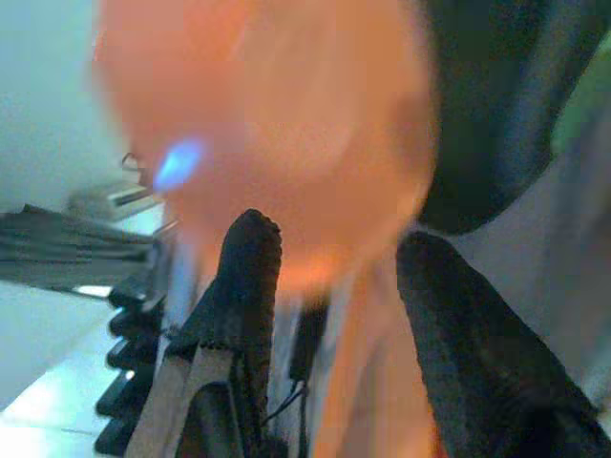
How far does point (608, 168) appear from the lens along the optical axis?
10.8 cm

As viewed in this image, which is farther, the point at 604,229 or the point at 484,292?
the point at 604,229

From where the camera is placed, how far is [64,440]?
85.1cm

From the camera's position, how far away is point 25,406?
36.61 inches

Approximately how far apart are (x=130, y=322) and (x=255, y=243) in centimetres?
73.3

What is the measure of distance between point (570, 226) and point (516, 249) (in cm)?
2.6

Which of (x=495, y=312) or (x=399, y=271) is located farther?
(x=399, y=271)

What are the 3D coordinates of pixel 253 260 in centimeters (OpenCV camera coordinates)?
(-1.2, 0.6, 8.4)

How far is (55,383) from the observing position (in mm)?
1018

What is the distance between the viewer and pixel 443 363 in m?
0.068

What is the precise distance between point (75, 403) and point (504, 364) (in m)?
1.162

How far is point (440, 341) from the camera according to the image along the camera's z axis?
2.75 inches

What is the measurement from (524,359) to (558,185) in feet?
0.303

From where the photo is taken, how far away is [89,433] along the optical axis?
876 millimetres

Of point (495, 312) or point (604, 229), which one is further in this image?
point (604, 229)

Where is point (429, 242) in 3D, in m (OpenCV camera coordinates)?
(0.030, 0.002, 0.095)

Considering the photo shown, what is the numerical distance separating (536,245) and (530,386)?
90 mm

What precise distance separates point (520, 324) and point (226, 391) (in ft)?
0.166

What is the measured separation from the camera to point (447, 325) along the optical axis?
70 mm

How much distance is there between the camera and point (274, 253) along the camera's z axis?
95mm

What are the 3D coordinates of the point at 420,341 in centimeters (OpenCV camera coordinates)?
(2.3, 2.3, 8.0)
